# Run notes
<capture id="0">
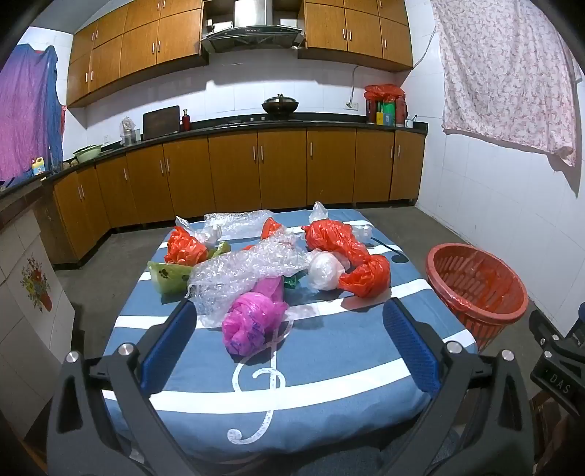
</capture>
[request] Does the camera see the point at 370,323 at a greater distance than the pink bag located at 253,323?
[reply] Yep.
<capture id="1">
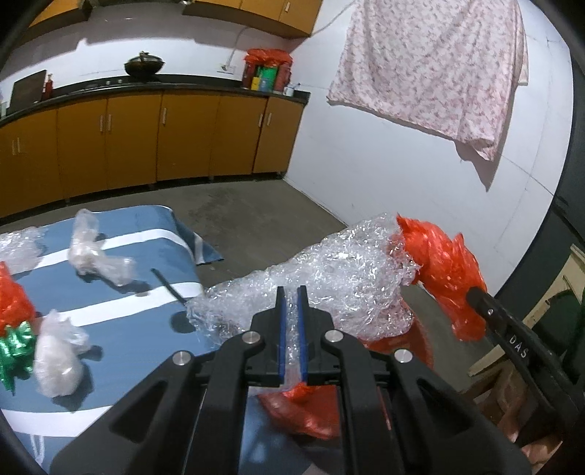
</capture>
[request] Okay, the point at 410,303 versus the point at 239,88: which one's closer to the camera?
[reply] The point at 410,303.
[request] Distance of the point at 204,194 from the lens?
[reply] 1.52 m.
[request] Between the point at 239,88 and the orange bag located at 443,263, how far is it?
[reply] 1.65 m.
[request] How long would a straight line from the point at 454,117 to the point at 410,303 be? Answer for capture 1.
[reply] 1.06 m.
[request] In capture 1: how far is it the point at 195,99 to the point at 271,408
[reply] 1.60 m.
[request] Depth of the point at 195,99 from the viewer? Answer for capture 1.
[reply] 1.17 m.
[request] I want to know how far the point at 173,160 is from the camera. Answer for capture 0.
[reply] 1.50 m.
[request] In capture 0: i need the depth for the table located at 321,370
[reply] 0.23 m.
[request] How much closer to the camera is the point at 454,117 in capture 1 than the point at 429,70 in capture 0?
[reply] 0.50 m.
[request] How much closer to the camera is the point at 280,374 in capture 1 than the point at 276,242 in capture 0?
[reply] 0.25 m.
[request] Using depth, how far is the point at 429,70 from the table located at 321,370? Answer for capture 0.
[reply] 2.38 m.
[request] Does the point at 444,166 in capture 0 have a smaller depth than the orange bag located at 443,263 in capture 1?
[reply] Nope.
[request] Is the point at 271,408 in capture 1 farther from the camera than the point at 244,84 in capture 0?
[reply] Nope.
